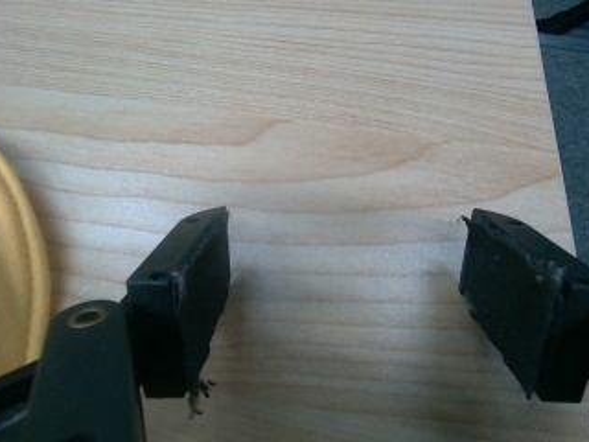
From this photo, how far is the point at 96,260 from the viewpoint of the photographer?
114 mm

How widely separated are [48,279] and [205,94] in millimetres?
79

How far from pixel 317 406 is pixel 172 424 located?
34mm

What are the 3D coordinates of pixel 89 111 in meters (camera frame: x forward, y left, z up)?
(0.142, 0.072, 0.039)

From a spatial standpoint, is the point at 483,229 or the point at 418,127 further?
the point at 418,127

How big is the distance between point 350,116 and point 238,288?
7.0 cm

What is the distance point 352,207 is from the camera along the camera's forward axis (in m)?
0.12

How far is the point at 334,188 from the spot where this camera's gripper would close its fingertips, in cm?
2.0

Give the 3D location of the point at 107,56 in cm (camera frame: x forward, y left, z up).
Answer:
(15.7, 7.2, 6.4)

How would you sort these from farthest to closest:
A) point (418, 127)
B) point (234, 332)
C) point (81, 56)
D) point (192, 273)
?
point (81, 56)
point (418, 127)
point (234, 332)
point (192, 273)

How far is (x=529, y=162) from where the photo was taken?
126 mm

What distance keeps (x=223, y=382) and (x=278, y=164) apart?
66 millimetres

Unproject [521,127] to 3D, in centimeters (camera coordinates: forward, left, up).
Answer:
(13.3, -7.7, 3.2)

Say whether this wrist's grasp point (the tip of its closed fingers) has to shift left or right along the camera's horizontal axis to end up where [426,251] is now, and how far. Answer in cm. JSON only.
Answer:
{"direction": "right", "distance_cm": 2.5}

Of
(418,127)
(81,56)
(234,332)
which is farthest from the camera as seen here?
(81,56)

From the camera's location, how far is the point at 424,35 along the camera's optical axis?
0.517 feet

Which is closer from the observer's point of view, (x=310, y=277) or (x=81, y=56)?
(x=310, y=277)

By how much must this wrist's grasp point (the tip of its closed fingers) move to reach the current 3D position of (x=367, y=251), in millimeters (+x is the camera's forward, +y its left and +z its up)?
(1, -8, -2)

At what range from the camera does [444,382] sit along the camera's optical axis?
0.313 feet

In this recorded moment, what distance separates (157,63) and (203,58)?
0.057 feet

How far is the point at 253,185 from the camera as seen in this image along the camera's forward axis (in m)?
0.12

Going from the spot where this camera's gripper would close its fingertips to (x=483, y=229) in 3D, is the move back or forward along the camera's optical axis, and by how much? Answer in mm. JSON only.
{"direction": "back", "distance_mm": 29}

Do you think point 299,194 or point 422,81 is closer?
point 299,194

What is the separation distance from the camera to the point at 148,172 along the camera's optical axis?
0.13 metres

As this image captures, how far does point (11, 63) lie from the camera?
6.15 inches

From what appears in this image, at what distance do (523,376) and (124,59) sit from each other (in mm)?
163

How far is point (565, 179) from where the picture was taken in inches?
33.60
